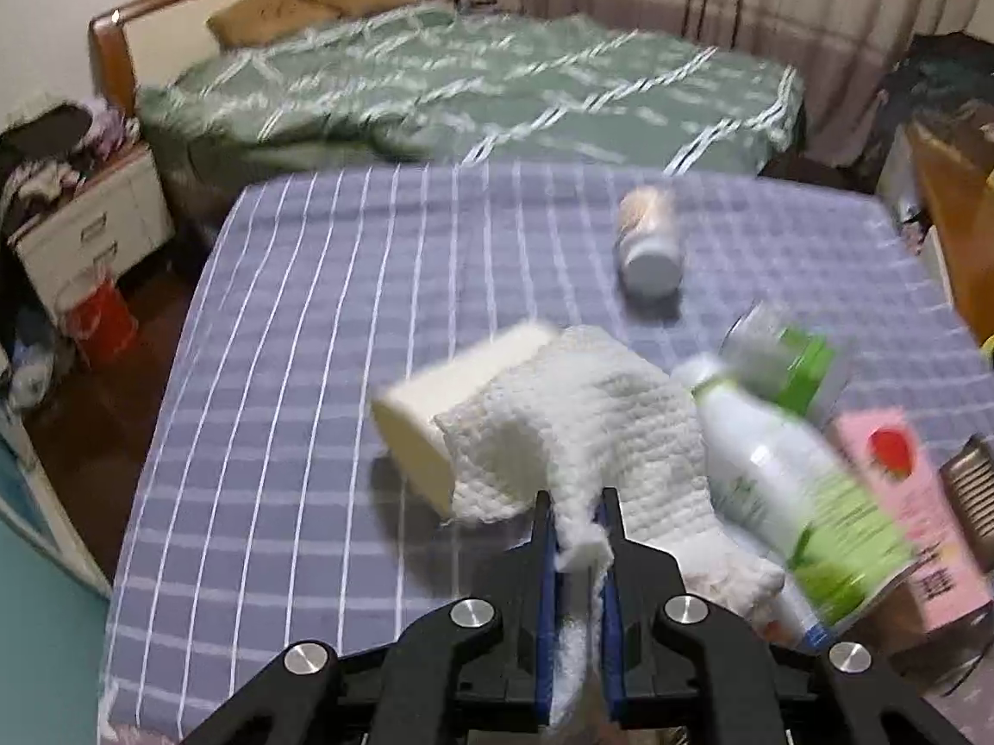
Looking at the small jar located at (647, 240) and the pink box, the one further back is the small jar.
The pink box located at (948, 586) and the small jar located at (647, 240) sit about 27.5 cm from each other.
The real-world width of the small jar located at (647, 240) is close to 4.5 cm.
